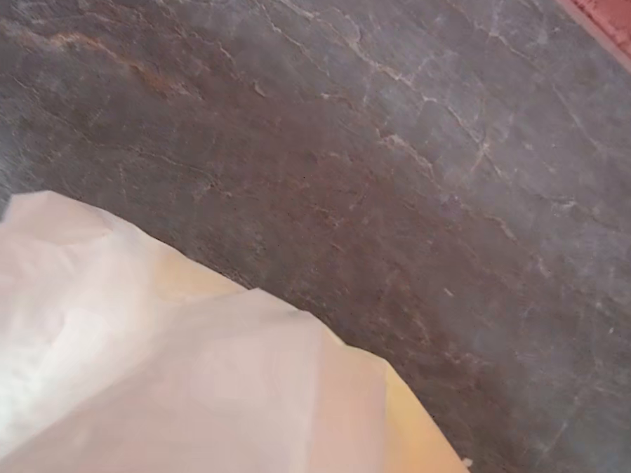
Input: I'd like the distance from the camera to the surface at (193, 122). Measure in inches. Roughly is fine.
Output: 12 inches from the camera.
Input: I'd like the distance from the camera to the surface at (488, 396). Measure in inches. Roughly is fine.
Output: 12 inches from the camera.
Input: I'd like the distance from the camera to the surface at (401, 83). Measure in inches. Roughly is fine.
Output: 13 inches from the camera.
